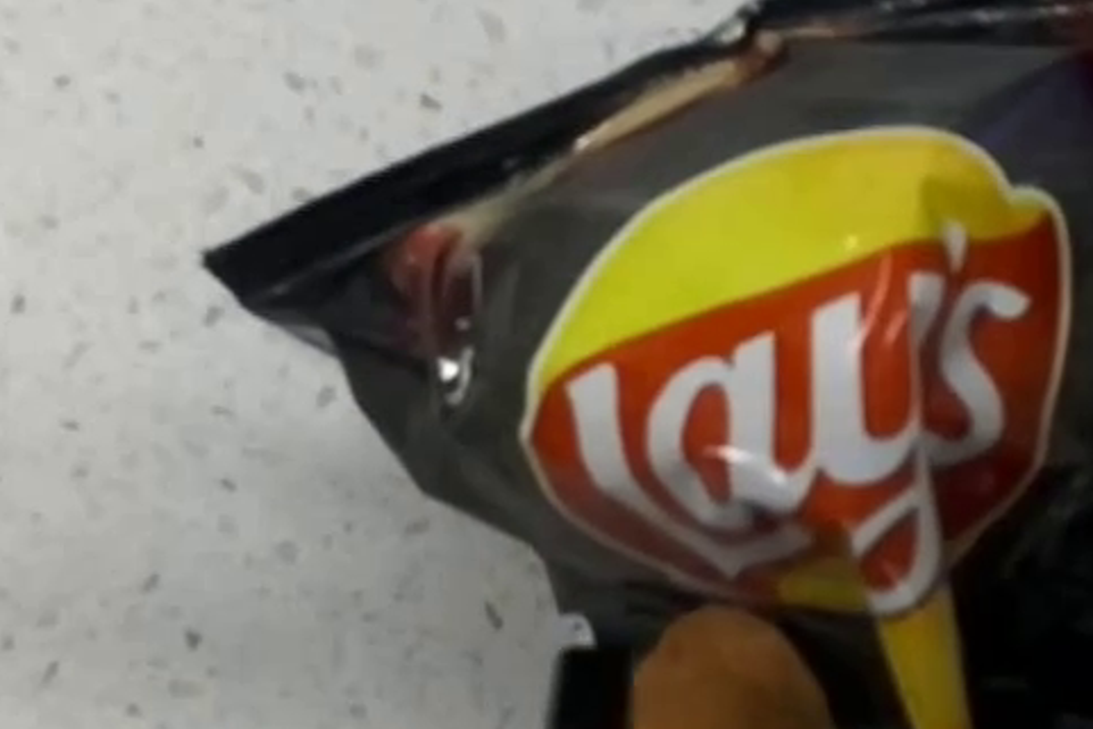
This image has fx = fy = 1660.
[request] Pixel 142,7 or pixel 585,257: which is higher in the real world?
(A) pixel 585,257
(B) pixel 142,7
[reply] (A) pixel 585,257
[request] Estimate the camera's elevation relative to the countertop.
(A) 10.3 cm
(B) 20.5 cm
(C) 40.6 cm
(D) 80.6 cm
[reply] (B) 20.5 cm
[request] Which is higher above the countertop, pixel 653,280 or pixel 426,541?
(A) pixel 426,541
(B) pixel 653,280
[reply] (B) pixel 653,280
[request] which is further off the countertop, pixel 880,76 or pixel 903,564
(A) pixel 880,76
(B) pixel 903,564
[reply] (B) pixel 903,564
